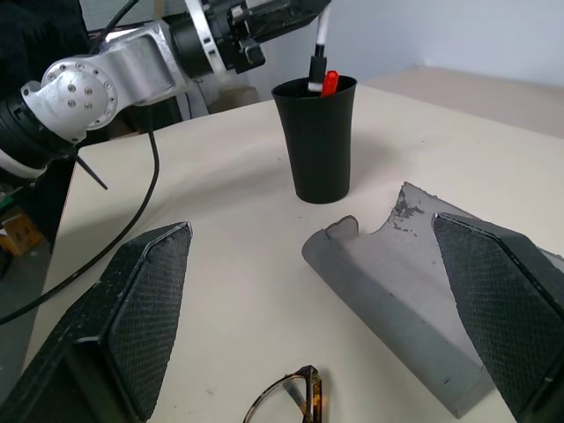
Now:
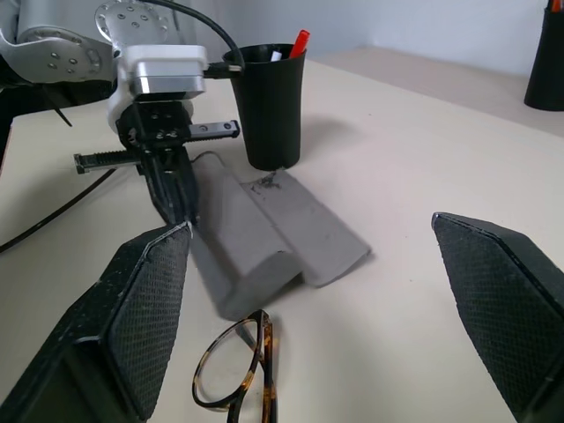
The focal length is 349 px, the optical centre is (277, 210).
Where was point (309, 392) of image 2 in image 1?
out of view
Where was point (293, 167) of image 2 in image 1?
[343, 199]
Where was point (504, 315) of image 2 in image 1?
on the gripper
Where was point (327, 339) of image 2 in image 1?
[382, 401]
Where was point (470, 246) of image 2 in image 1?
on the gripper
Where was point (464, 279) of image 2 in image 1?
on the gripper
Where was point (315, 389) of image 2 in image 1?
out of view
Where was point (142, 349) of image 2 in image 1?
on the gripper
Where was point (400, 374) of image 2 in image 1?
out of view
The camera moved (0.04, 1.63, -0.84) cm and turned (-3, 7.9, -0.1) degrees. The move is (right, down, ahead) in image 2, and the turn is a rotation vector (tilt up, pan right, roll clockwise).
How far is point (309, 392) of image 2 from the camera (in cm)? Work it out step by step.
Match in image 1: out of view, so can't triangulate
Depth: about 18.0 cm
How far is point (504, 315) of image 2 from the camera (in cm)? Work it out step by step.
Match in image 1: it moves with the camera, so can't triangulate
Depth: about 7.0 cm
